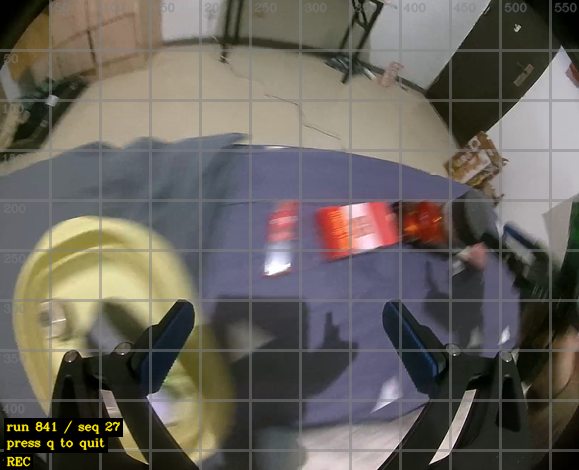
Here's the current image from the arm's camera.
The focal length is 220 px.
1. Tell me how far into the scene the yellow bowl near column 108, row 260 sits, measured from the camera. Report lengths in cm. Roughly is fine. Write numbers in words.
Seventeen centimetres.
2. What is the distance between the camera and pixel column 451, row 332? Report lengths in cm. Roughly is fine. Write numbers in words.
Twenty-three centimetres.
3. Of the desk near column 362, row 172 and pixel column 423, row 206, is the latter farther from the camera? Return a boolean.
False
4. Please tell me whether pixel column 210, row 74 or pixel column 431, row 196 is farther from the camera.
Pixel column 210, row 74.
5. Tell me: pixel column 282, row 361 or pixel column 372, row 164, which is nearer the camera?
Pixel column 282, row 361.
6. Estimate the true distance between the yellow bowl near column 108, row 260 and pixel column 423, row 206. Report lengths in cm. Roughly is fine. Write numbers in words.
Thirty-five centimetres.
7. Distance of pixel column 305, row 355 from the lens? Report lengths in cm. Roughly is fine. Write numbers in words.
Nineteen centimetres.
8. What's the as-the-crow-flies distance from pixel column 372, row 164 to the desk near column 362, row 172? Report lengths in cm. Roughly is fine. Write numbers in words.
Three centimetres.
